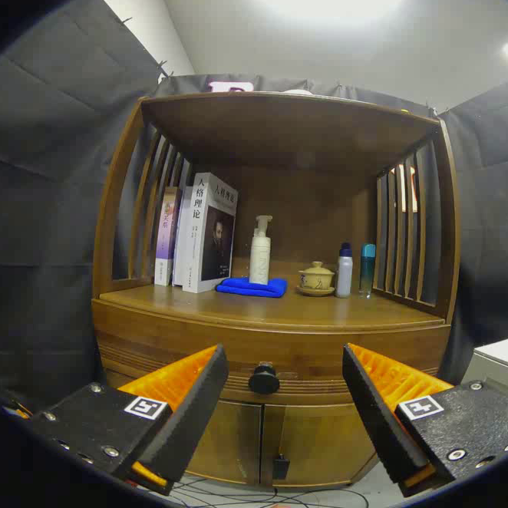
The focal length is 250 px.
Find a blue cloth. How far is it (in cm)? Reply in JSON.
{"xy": [235, 286], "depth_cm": 49.5}
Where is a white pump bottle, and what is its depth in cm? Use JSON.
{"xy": [259, 242], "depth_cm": 55.6}
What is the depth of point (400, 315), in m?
0.35
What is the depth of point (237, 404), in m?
0.27
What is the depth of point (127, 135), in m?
0.31
